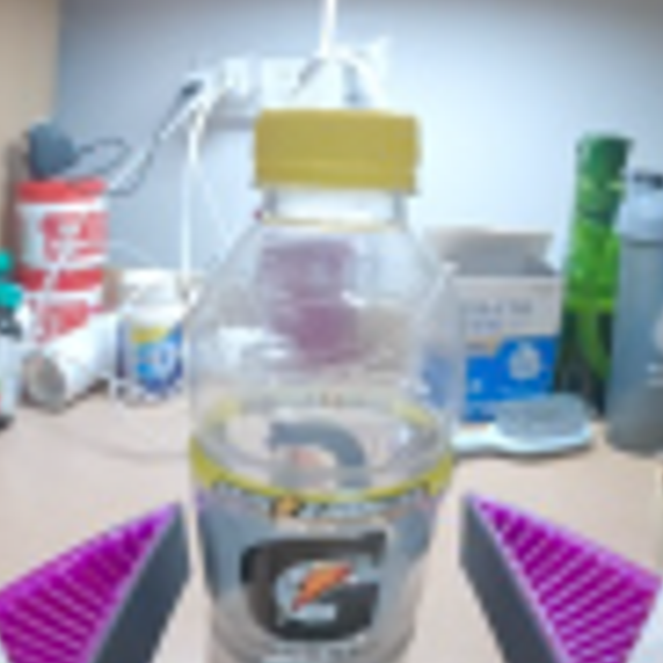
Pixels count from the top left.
1. How far into the scene is the spot at column 557, row 601, counting from the camera? In cm, please. Leave out the unit.
10.1
2. Give me the range from the camera to the red-and-white tub at column 69, row 236. In cm, please. Leave out the unit.
60.6
3. How far is the spot at column 601, row 193 from the red-and-white tub at column 69, row 236? In cm, please. Leave out the unit.
51.4
4. What's the camera's distance to the spot at column 535, row 433? In cm, please. Leave out the unit.
49.1
